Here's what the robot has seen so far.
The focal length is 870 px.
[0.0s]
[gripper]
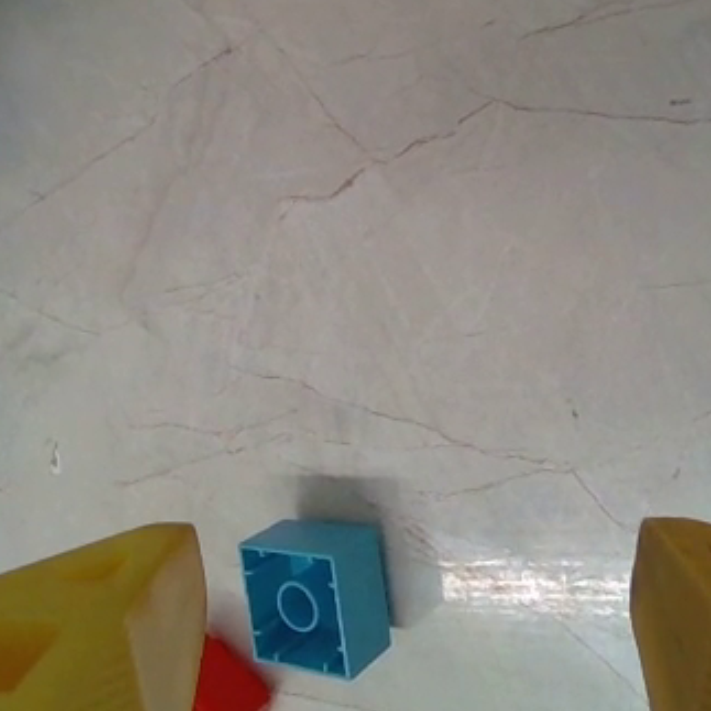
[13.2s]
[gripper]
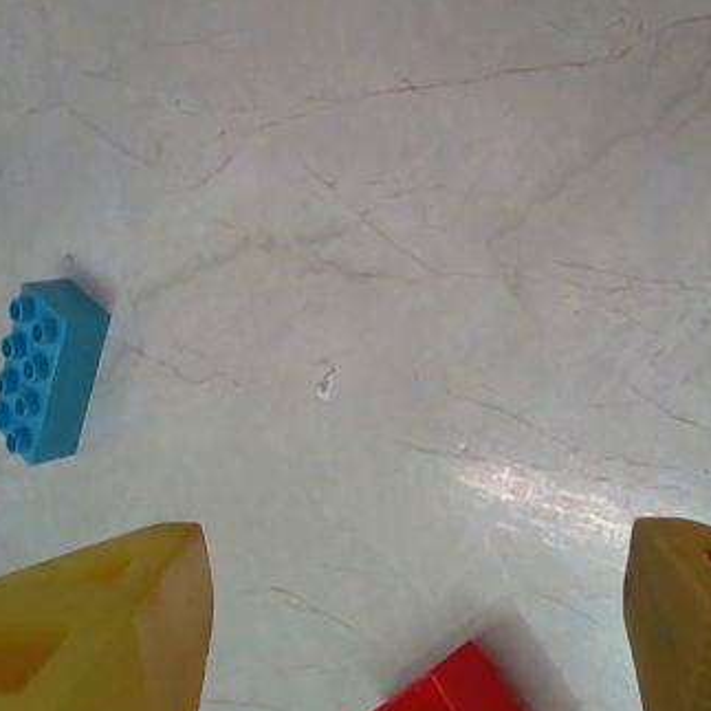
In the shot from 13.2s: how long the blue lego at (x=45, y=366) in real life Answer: 7.1 cm.
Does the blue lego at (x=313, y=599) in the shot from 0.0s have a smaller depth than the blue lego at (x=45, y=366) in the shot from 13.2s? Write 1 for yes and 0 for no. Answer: 1
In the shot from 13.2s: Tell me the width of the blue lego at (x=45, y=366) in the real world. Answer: 3.8 cm.
